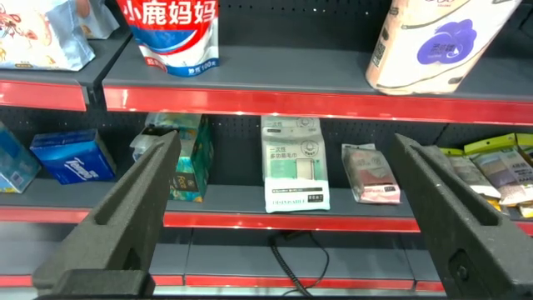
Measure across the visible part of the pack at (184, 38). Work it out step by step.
Actual size ≈ 12.5 cm
Edge pixels: (135, 38), (217, 38)
Size in the image = 217 - 135 = 82 px
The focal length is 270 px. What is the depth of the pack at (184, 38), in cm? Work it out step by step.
Depth = focal length × actual size / size in the image = 270 × 12.5 / 82 = 41.2 cm
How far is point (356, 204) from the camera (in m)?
0.74
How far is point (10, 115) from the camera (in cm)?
75.0
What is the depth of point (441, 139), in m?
0.88
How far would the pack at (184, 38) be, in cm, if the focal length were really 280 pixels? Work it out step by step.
Depth = focal length × actual size / size in the image = 280 × 12.5 / 82 = 42.7 cm
